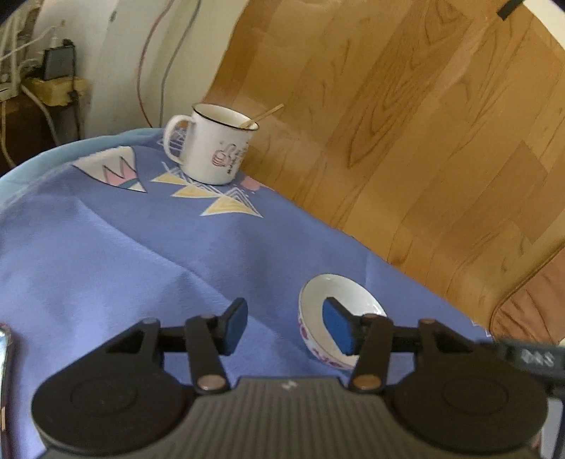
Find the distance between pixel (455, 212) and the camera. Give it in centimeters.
38.5 centimeters
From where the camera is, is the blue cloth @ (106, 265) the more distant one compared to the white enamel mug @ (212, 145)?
no
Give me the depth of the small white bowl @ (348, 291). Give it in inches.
9.1 inches
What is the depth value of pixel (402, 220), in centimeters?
41.9 centimeters
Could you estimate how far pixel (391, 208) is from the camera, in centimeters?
41.5 centimeters
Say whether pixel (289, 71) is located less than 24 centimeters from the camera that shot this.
no
